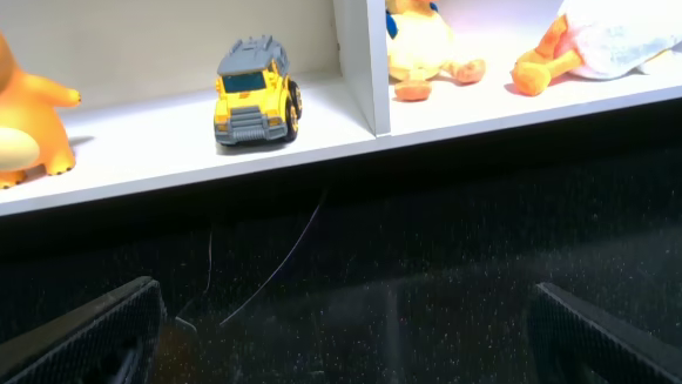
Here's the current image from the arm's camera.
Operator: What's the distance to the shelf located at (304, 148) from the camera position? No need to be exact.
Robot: 30 cm
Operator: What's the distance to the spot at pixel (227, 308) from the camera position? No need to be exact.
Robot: 29 cm
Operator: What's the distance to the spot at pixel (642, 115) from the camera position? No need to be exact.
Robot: 49 cm
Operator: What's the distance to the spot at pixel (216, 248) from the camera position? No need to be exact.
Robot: 35 cm
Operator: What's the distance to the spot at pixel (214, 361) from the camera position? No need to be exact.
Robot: 26 cm
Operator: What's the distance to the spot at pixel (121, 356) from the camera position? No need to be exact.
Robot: 8 cm
